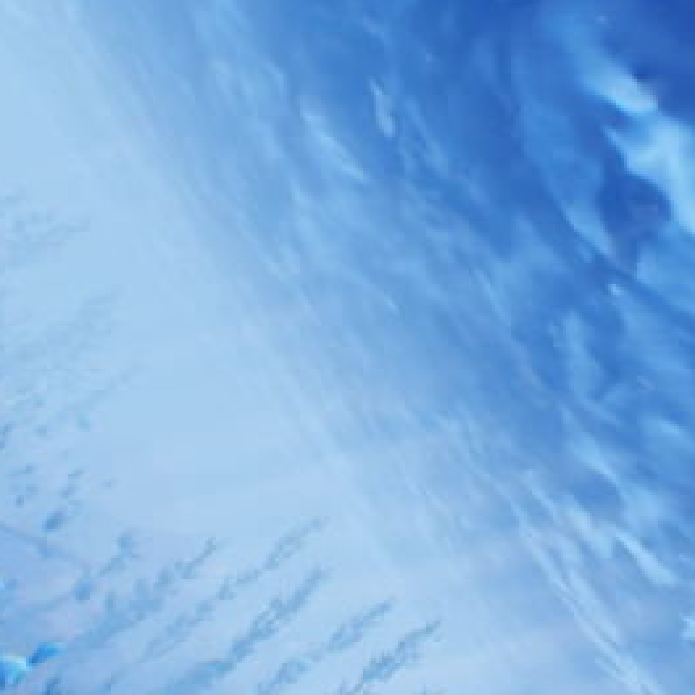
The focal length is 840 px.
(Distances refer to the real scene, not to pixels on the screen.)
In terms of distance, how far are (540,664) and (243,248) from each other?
2059cm

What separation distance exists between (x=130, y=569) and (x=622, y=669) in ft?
73.9

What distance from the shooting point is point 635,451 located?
14.7 meters

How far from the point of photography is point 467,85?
497 inches

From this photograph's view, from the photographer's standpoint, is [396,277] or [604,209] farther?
[396,277]

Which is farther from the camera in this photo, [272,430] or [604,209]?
[272,430]

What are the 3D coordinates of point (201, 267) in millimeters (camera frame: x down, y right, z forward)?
(-4063, -7167, 46248)

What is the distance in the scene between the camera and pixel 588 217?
11.7m

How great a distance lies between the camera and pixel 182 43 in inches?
959

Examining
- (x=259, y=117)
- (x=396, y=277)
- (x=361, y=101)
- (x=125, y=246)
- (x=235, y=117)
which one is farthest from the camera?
(x=125, y=246)

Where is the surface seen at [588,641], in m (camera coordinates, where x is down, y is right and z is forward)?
(9.20, 7.58, 24.98)

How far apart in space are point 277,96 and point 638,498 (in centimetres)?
1214

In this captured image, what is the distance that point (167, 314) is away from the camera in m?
82.1

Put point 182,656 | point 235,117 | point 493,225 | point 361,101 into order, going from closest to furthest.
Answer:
point 493,225 → point 361,101 → point 235,117 → point 182,656

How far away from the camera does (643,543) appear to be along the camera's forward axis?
16.8m

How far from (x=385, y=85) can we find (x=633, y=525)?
32.6 feet

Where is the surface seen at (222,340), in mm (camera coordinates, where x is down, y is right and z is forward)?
(-279, -7745, 58227)

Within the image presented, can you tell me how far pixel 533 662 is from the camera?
113ft

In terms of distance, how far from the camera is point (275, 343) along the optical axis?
4109 cm

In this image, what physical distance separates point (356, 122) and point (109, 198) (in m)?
49.5

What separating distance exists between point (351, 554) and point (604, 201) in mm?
65933

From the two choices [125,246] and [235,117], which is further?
[125,246]

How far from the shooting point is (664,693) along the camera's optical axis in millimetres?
21524
